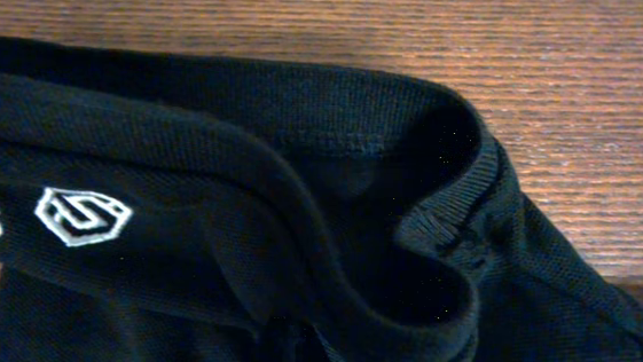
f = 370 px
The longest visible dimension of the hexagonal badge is 2.2 cm.
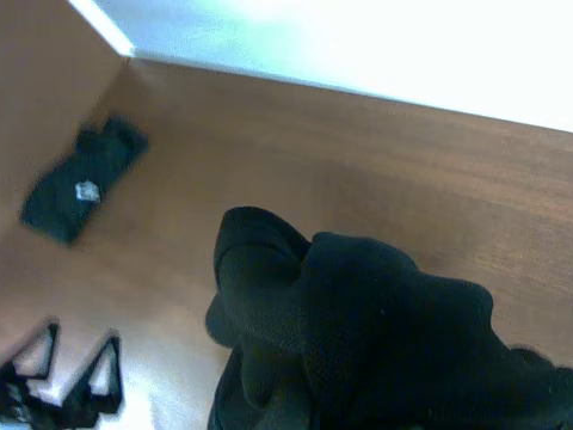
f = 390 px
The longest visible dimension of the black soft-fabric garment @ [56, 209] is 27.3 cm.
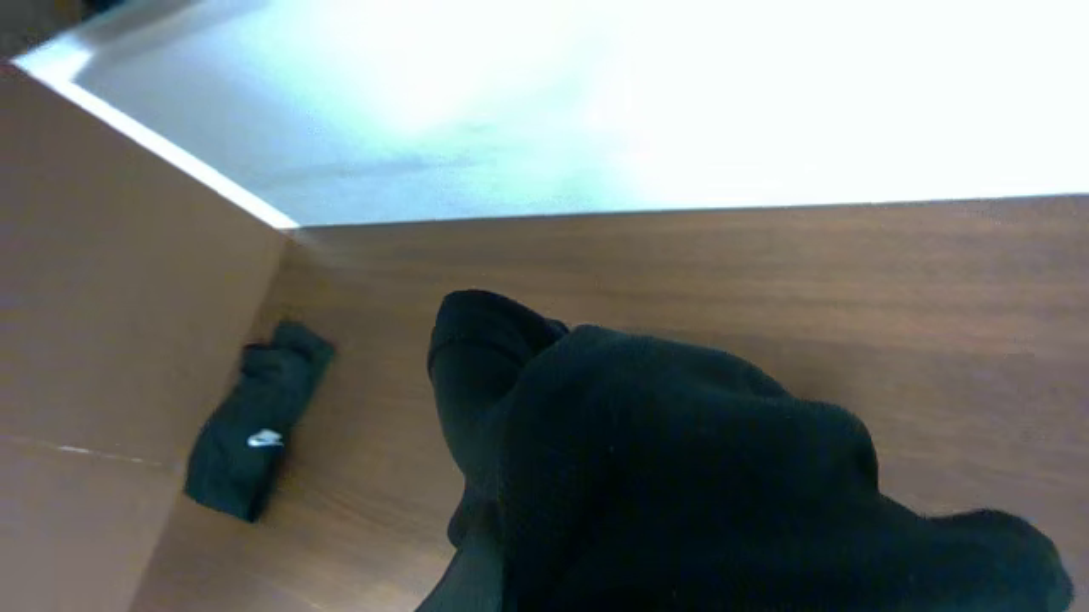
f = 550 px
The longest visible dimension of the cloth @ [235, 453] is 27.8 cm.
